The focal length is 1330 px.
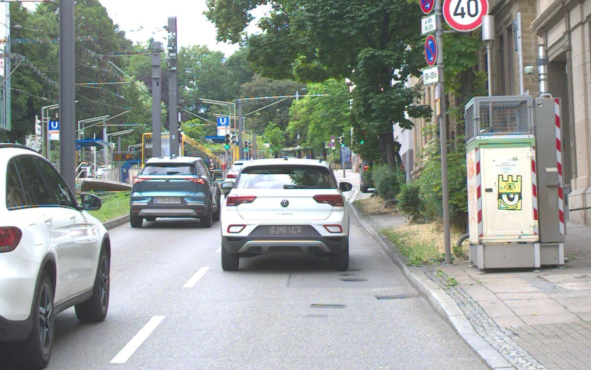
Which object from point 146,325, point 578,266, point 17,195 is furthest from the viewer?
point 578,266

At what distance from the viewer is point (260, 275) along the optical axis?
1885 cm

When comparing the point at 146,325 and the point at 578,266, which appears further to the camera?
the point at 578,266

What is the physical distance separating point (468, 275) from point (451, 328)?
4.11 meters

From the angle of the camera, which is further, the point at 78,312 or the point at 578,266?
the point at 578,266

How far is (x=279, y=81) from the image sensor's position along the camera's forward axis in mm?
42399

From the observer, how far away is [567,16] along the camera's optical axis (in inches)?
1017

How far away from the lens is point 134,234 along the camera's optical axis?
95.7 ft

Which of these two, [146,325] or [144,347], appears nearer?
[144,347]

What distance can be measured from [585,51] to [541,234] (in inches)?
404

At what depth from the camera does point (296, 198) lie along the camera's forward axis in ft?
57.3

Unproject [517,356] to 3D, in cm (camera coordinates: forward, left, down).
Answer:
(1032, -171, 132)

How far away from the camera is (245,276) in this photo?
58.9 feet

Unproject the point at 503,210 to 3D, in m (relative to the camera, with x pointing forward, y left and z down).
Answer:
(15.66, -2.45, 0.30)

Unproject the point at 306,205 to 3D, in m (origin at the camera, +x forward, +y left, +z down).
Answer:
(17.39, -0.15, 0.26)

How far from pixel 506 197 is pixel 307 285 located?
305 cm

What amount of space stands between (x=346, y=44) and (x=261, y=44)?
121 inches

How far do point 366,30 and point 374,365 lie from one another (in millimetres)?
23514

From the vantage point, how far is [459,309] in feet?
43.0

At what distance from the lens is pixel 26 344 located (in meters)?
8.81

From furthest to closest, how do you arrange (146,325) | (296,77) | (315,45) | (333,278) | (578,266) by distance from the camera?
(296,77), (315,45), (333,278), (578,266), (146,325)

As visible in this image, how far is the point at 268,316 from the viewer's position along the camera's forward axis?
1358 centimetres

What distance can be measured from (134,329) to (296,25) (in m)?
26.8
